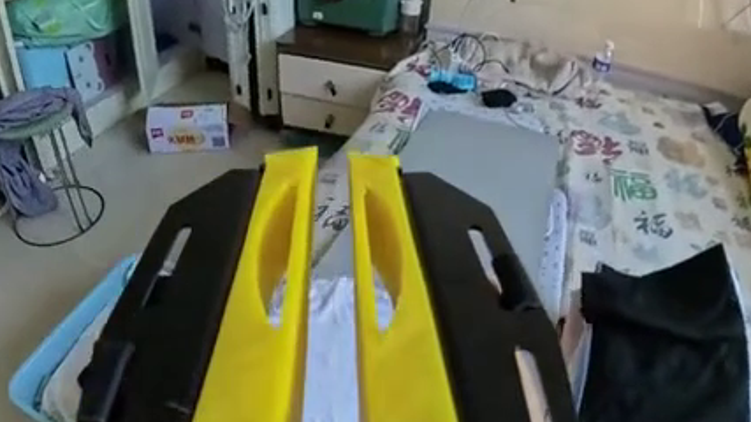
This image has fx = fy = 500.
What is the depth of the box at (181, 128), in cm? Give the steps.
Actual span ≈ 56.1 cm
Edge pixels: (146, 130), (227, 126)
Span in the image = √((227 − 146)² + (130 − 126)²) = 81 px
Depth = focal length × actual span / span in the image = 500 × 56.1 / 81 = 346.3 cm
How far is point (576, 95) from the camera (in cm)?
254.7
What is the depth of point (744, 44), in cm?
244.8
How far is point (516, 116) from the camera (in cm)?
233.9
